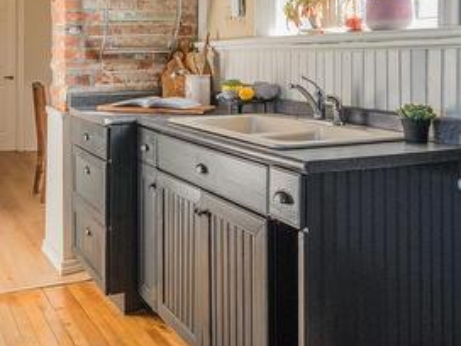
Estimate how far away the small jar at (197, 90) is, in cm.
329.6
